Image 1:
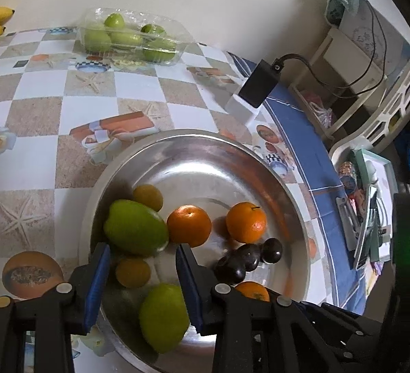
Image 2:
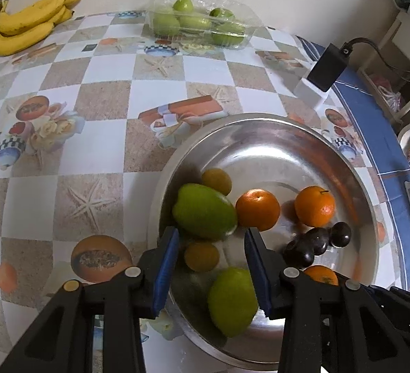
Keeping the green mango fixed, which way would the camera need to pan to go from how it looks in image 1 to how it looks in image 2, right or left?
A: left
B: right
A
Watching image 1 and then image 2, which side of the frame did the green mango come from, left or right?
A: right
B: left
B
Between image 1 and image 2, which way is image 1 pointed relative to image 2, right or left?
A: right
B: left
A
